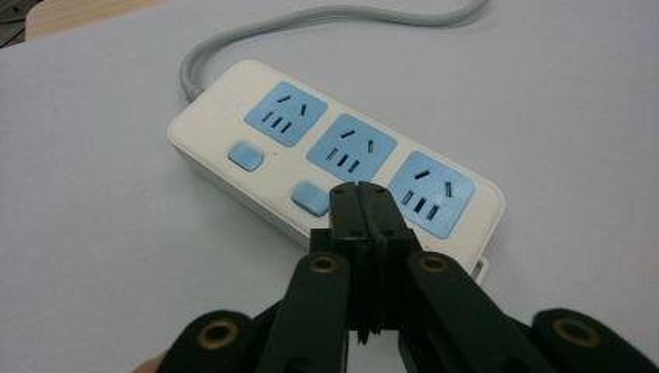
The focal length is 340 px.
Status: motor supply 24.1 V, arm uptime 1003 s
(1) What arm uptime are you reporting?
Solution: My arm uptime is 1003 s.
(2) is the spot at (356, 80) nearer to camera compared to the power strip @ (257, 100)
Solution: No
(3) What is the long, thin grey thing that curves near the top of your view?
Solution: It is a cable.
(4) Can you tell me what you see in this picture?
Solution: A white power strip with blue sockets and a grey cable lies on a pale surface, with a black gripper in front of it.
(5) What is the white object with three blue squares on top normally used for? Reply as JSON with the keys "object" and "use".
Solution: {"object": "power strip", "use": "supplying electricity to several plugged-in devices from one outlet"}
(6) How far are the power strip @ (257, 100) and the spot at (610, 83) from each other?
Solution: 0.225 m
